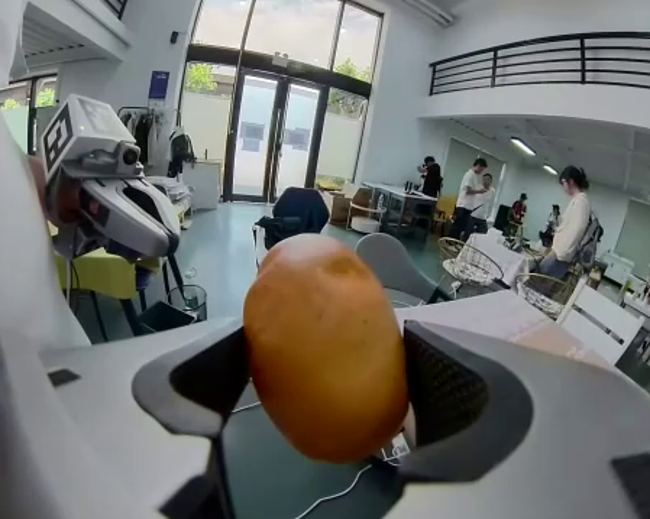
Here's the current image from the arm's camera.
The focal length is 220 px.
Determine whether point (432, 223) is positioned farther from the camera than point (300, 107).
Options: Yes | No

Yes

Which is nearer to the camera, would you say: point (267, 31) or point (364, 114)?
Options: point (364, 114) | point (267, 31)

point (267, 31)

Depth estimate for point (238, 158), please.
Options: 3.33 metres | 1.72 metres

3.33 metres

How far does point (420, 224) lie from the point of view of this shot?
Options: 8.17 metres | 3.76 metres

3.76 metres

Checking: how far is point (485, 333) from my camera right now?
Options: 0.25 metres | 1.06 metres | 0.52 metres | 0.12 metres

0.52 metres

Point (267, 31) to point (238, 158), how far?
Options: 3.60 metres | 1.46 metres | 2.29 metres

2.29 metres

